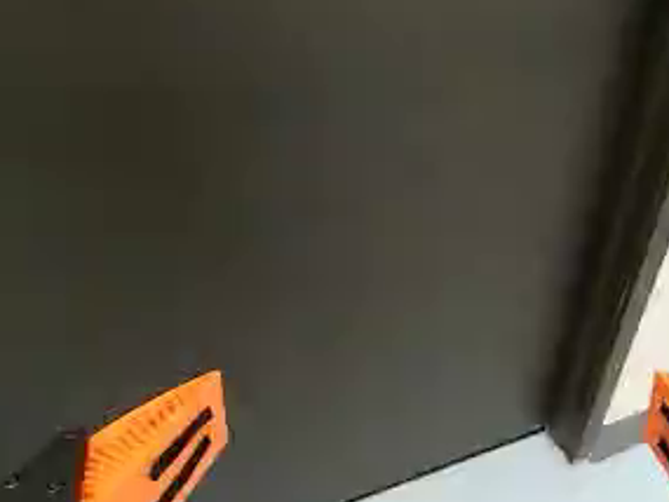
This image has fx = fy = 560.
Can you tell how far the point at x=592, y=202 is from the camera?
about 71.5 centimeters
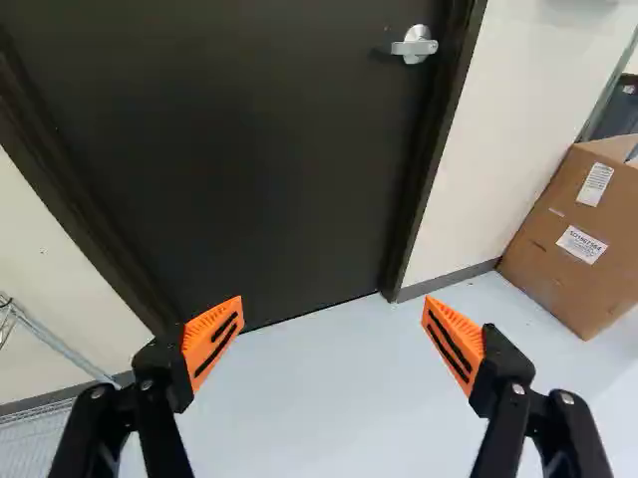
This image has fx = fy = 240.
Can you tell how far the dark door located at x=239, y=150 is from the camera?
about 61.4 centimeters
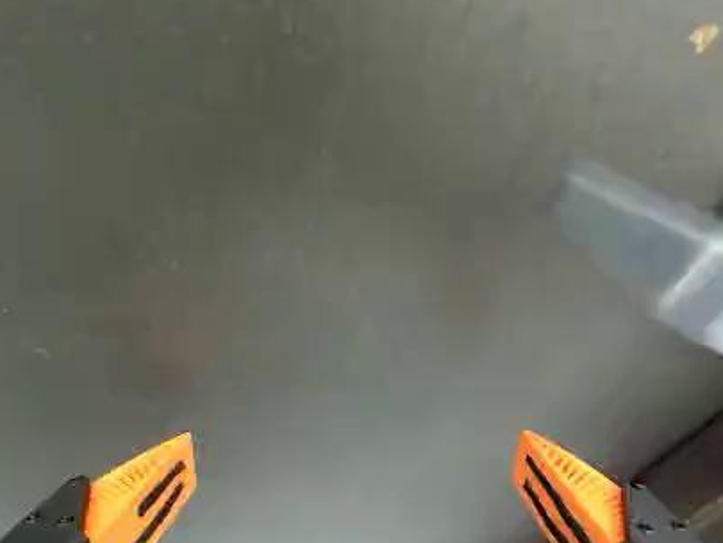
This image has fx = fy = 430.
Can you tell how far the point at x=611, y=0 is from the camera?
about 12.0 centimeters
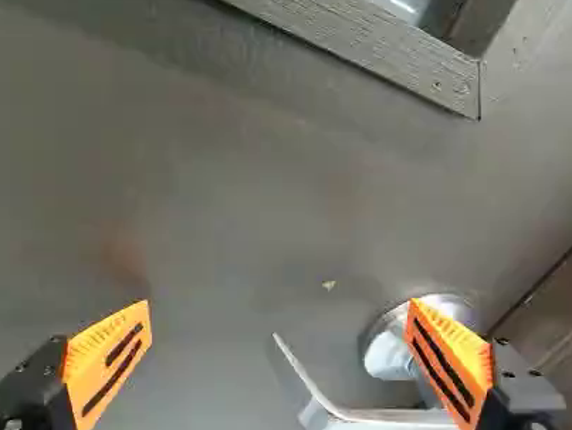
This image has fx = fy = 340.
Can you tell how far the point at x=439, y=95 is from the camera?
about 15.1 centimeters
